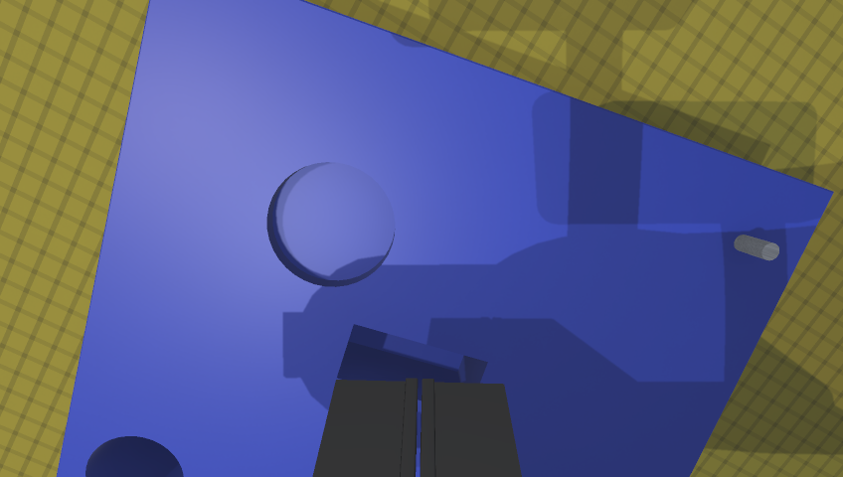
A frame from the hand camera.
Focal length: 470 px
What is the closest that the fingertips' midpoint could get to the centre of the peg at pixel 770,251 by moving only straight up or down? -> roughly 10 cm
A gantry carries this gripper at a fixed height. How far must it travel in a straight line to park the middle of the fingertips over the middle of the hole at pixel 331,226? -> roughly 4 cm
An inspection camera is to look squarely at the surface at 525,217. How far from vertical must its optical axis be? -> roughly 0°
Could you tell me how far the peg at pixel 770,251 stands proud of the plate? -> roughly 1 cm
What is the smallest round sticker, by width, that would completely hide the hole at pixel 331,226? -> roughly 4 cm
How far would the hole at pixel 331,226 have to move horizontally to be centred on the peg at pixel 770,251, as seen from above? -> roughly 12 cm
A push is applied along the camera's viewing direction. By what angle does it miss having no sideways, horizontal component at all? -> roughly 13°
